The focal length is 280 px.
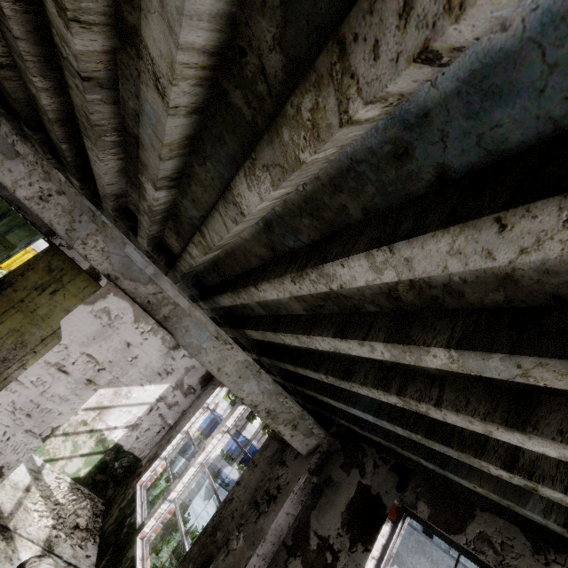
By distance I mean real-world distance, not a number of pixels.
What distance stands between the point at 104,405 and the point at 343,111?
9.49 m

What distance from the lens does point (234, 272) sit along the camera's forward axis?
2572 millimetres

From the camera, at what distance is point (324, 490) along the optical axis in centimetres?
345

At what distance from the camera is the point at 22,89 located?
8.07ft

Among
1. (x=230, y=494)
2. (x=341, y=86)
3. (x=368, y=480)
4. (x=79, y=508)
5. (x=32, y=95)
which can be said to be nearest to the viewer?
(x=341, y=86)

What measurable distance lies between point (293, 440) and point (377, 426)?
1216 mm

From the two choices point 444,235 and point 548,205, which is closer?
point 548,205

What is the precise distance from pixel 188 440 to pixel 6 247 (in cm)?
1858

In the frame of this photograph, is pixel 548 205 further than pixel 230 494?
No

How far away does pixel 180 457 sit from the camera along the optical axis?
651 inches

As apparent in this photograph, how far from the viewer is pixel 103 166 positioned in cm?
228

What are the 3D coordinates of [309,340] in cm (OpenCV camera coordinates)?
(19, 42, 210)

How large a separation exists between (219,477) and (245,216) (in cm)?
2268

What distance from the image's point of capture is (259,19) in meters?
0.85

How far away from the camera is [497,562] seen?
2068 millimetres

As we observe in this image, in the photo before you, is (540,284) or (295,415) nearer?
(540,284)

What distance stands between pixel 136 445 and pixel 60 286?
16.2 feet

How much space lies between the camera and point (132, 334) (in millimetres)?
2844

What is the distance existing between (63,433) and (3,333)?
2.98 meters

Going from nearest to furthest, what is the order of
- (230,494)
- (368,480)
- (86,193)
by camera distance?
(368,480)
(86,193)
(230,494)

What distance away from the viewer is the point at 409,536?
36.3 ft

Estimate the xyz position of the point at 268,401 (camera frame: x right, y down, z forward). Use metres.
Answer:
(-0.19, 1.44, 3.48)

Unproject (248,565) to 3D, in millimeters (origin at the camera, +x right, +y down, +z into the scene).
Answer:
(-387, 3108, 3133)
